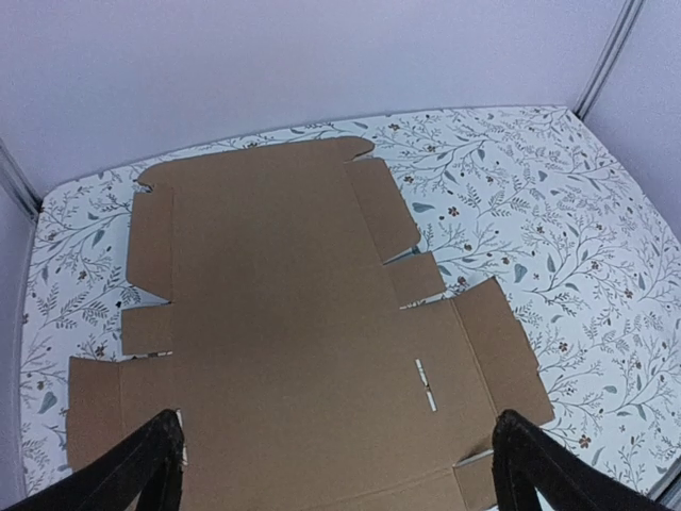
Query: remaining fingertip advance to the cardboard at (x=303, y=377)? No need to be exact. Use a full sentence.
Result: Depth-wise, along the approach, the cardboard lies in front of the fingers by 8 inches.
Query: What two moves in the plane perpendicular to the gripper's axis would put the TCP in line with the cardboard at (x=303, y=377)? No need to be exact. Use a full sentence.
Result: In the tool frame, pointing the fingers straight at the cardboard at (x=303, y=377) calls for a shift of 1 inch left and 7 inches down.
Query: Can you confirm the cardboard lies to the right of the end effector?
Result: no
